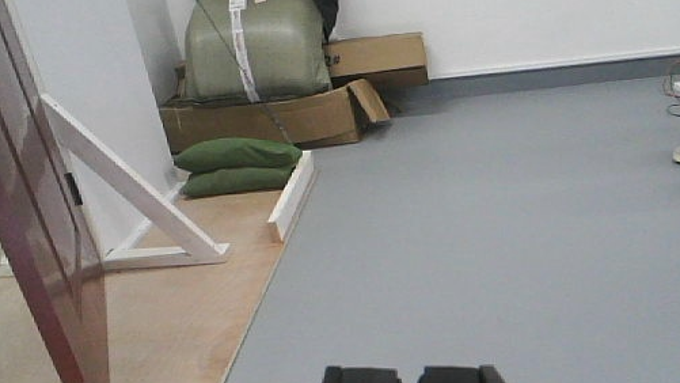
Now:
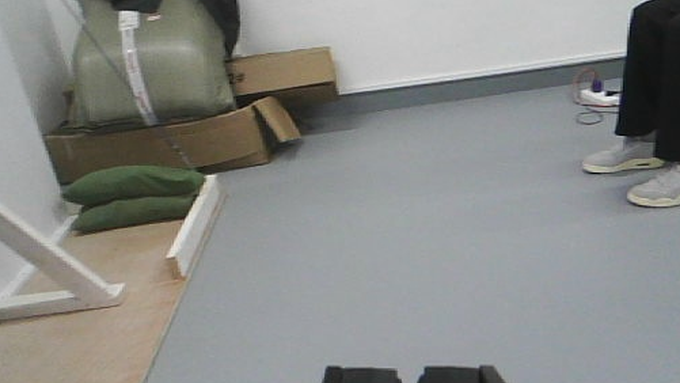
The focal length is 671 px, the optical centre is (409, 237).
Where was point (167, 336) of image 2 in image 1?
[267, 292]
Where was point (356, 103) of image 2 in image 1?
[445, 88]
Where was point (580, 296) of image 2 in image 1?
[663, 280]
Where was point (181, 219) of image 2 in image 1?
[279, 189]
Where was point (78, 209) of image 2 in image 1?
[186, 176]
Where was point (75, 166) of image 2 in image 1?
[184, 137]
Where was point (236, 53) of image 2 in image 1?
[333, 36]
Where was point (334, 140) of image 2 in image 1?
[422, 123]
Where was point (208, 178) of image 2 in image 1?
[304, 153]
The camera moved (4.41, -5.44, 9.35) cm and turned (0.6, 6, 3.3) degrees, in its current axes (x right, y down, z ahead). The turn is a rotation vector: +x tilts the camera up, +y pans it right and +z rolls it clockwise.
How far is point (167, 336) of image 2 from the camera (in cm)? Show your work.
Match in image 1: (267, 292)
Lens distortion: small
Without the rotation = (267, 292) rotated by (-0.6, -6, -3.3) degrees = (195, 311)
Parallax in x = 195 - 167 = 28 px
Pixels from centre = 195 - 409 = -214 px
Depth = (focal length * move right - pixels from centre * move ahead) / parallax = (671 * 4.41 - (-214) * 9.35) / 28 = (2959.11 - (-2000.9)) / 28 = 4960.01 / 28 = 177.1 cm
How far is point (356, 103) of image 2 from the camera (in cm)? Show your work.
Match in image 1: (445, 88)
Lens distortion: small
Without the rotation = (445, 88) rotated by (-0.6, -6, -3.3) degrees = (366, 95)
Parallax in x = 366 - 356 = 10 px
Pixels from centre = 366 - 409 = -43 px
Depth = (focal length * move right - pixels from centre * move ahead) / parallax = (671 * 4.41 - (-43) * 9.35) / 10 = (2959.11 - (-402.05)) / 10 = 3361.16 / 10 = 336.1 cm
